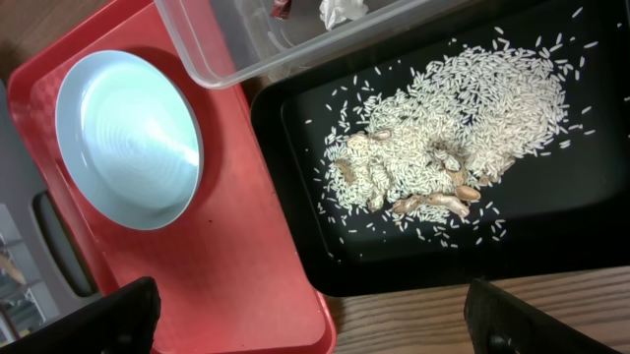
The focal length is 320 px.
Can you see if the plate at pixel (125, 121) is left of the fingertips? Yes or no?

Yes

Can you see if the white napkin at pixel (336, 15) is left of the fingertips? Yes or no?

No

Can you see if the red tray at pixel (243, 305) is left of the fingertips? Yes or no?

Yes

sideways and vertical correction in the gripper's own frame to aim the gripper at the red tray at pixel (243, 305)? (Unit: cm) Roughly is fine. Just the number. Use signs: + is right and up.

(-8, -21)

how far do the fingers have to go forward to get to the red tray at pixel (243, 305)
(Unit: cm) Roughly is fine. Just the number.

20

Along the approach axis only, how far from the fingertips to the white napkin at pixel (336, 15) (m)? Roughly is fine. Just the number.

0.18

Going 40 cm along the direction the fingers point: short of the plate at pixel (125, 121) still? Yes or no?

No

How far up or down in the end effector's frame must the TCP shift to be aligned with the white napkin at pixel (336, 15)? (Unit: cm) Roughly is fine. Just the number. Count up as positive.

8

